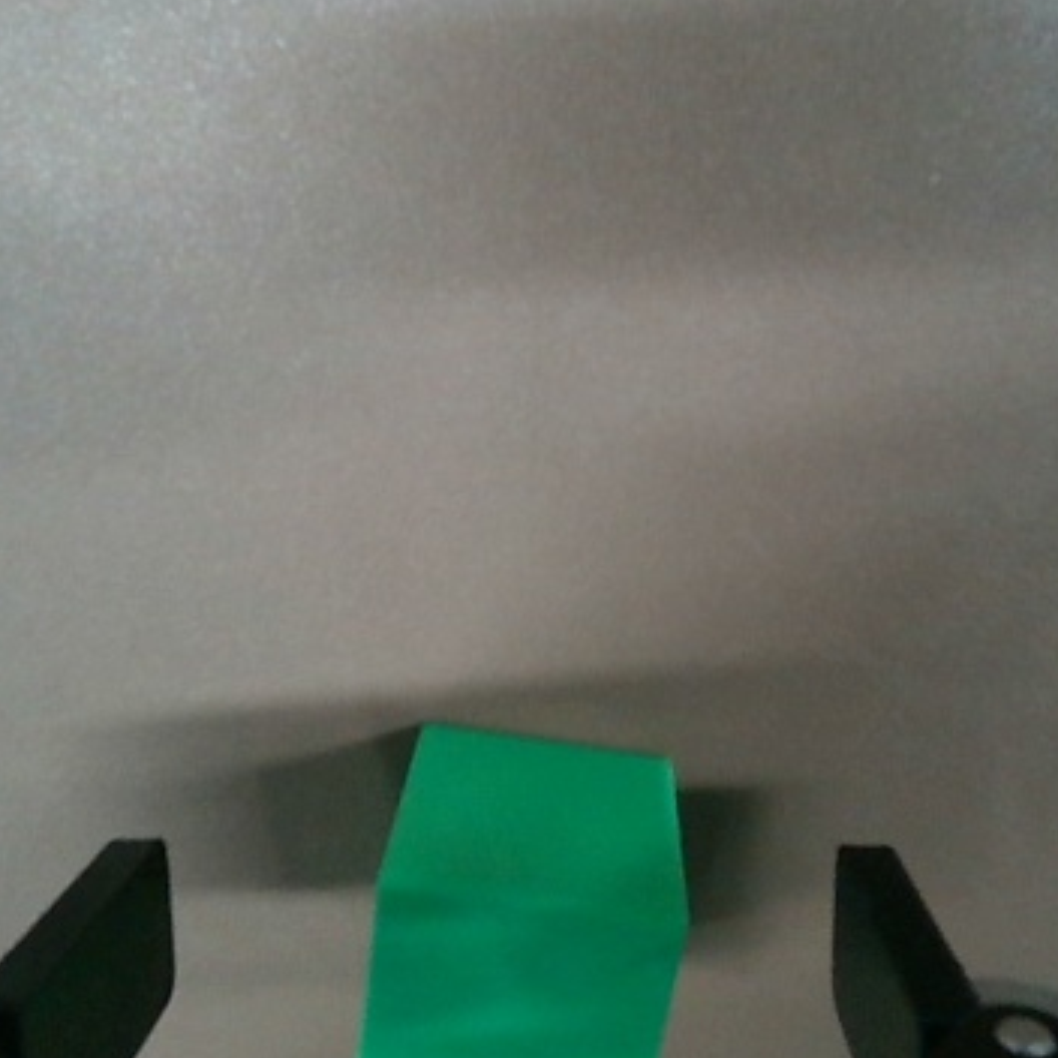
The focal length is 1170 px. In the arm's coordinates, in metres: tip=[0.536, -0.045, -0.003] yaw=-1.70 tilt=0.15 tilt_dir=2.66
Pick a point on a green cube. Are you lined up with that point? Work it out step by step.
Green cube: pixel (524, 975)
Where the gripper would land: (504, 922)
Error right in the image ≈ 0.006 m
Error up in the image ≈ 0.016 m, after correcting for the viewing angle (in raw pixels, the point is below the landing spot)
Image right, in the arm's axes = (cos(yaw), sin(yaw)) = (cos(-1.70), sin(-1.70)) = (-0.129, -0.992)
Image up, in the arm's axes = (-sin(yaw), cos(yaw)) = (0.992, -0.129)
Move = error right * image right + error up * image up = 0.006 * (-0.129, -0.992) + 0.016 * (0.992, -0.129) = (0.015, -0.008) m
Goal = tip + move = (0.536, -0.045) + (0.015, -0.008) = (0.551, -0.053) m
Distance to move = sqrt(0.015^2 + (-0.008)^2) = 0.017 m
Lined up (within 0.02 m)? 0.017 < 0.02, so yes
